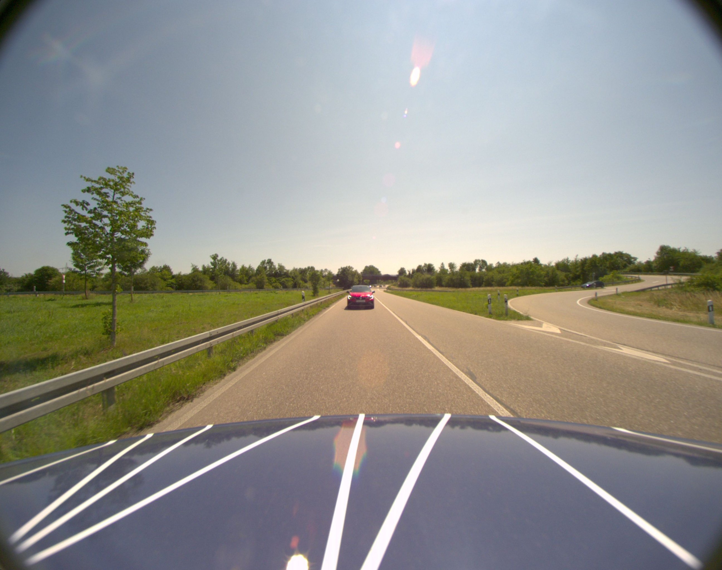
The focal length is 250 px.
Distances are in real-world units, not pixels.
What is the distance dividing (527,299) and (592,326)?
1783cm

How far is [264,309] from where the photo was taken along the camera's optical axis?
17269mm

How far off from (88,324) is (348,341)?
11879mm

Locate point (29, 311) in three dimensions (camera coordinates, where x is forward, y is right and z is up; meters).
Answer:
(14.96, -19.62, -1.37)

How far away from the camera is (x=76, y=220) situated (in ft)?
19.6

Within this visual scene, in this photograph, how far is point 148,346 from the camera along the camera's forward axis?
7.32 meters

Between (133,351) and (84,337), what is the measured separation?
3.54 metres

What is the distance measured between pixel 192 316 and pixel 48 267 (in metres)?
107

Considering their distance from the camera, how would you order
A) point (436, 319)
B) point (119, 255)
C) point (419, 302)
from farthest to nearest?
point (419, 302) > point (436, 319) > point (119, 255)

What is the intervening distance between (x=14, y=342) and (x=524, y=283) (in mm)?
76755

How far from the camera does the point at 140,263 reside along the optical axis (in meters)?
6.85

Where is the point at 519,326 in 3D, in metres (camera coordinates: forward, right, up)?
(9.65, 5.98, -1.48)

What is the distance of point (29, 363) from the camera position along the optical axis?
594cm

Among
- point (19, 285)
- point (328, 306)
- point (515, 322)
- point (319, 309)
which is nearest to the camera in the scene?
point (515, 322)

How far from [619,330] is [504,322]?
3541mm

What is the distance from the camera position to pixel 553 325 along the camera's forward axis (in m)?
9.92

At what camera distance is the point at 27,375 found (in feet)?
17.3

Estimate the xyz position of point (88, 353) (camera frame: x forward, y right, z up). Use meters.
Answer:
(6.57, -7.09, -1.69)

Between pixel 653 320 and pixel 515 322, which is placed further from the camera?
pixel 653 320

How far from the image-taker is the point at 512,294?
33.3m

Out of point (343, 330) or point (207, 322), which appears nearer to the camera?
point (343, 330)

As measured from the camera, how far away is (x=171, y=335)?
929 cm

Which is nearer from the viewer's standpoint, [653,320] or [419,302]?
[653,320]
